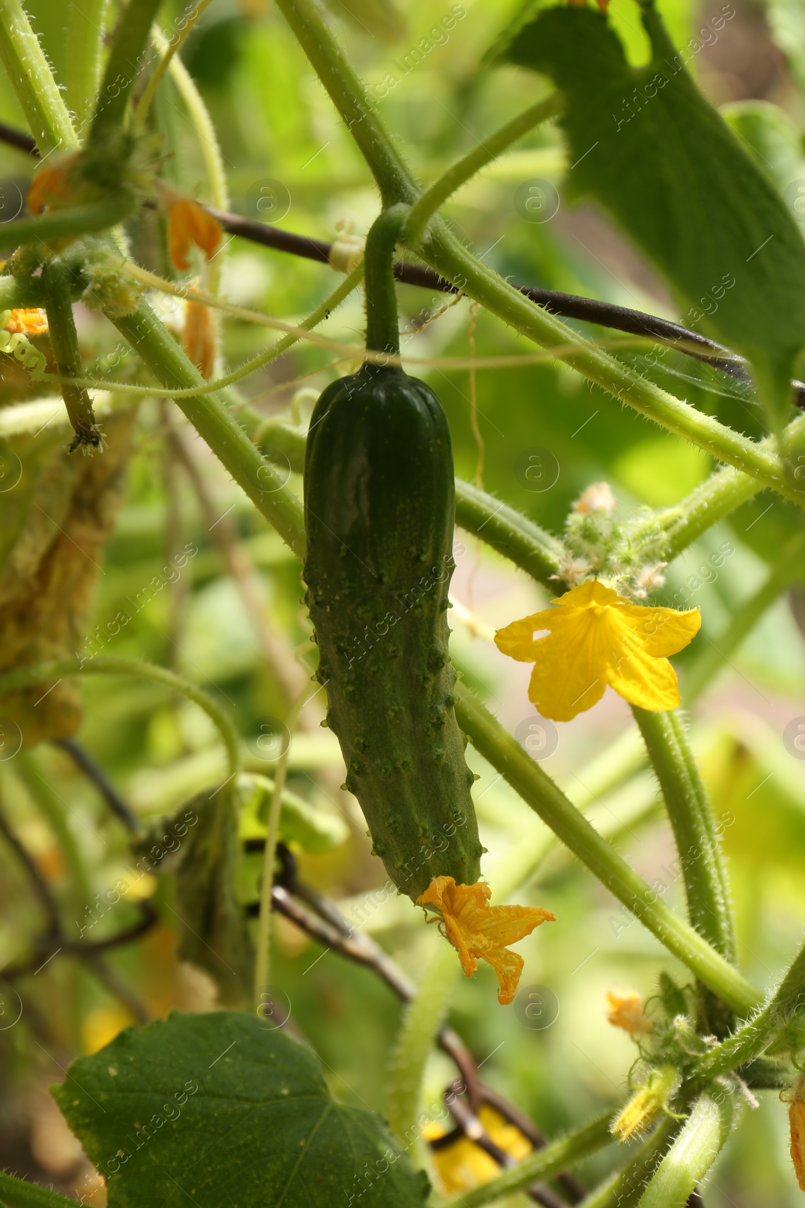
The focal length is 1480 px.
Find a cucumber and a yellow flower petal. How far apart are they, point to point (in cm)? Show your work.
Cucumber: pixel (390, 598), depth ≈ 28.7 cm
Yellow flower petal: pixel (599, 651), depth ≈ 30.5 cm
Offset in the image plane ≈ 4.4 cm
Depth offset = 30.5 - 28.7 = 1.8 cm
Distance = √(offset in the image plane² + depth offset²) = √(4.4² + 1.8²) = 4.8 cm
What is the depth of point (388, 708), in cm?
29.1
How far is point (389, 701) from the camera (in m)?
0.292
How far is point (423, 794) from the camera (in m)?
0.294
